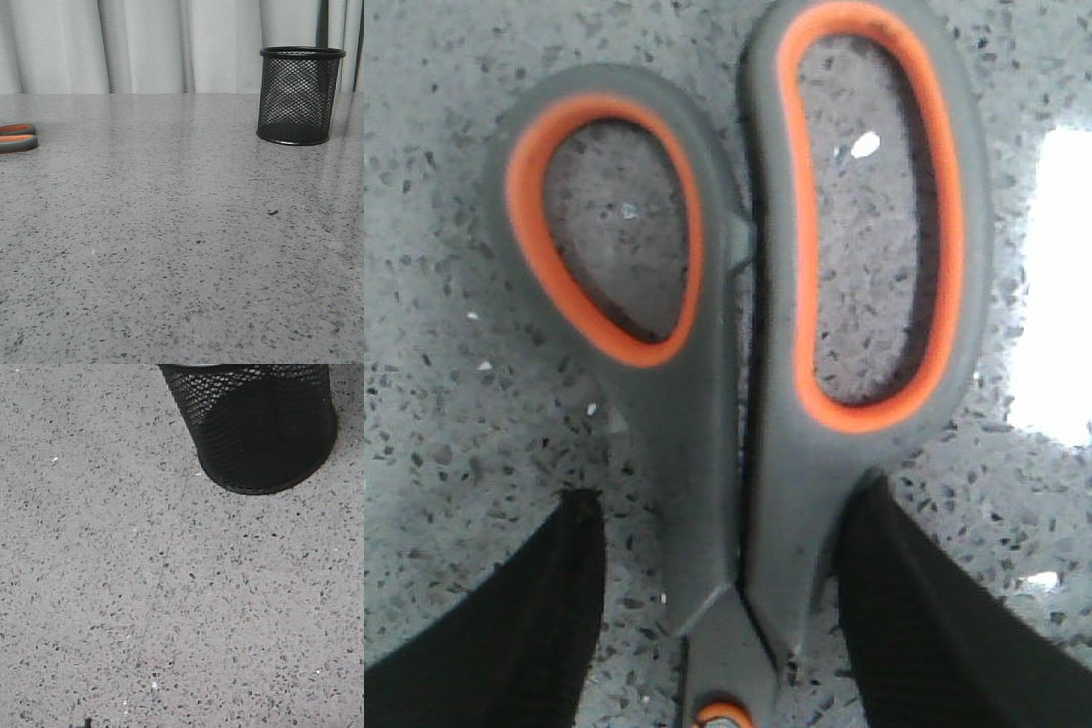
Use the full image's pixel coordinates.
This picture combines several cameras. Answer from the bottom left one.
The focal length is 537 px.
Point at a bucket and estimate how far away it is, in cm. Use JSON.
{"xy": [253, 424], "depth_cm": 26.0}
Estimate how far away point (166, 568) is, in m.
0.30
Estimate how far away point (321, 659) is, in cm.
25.8
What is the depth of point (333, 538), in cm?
28.1
